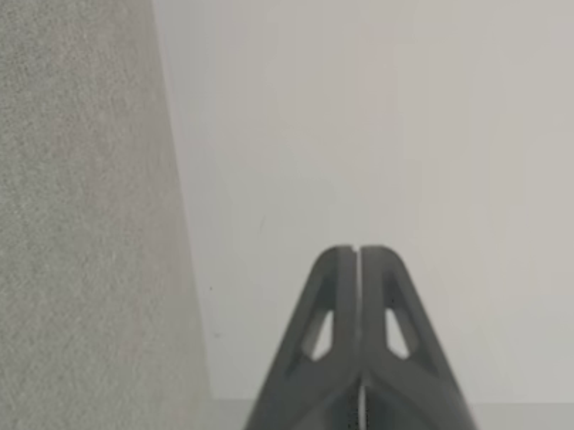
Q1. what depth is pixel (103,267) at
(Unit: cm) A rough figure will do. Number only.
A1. 35

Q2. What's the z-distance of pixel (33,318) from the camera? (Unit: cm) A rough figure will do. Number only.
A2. 28

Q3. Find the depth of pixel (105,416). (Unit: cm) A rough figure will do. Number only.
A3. 35

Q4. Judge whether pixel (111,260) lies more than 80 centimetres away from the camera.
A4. no

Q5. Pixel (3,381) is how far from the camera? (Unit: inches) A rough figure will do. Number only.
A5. 10

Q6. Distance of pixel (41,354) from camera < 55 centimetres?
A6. yes

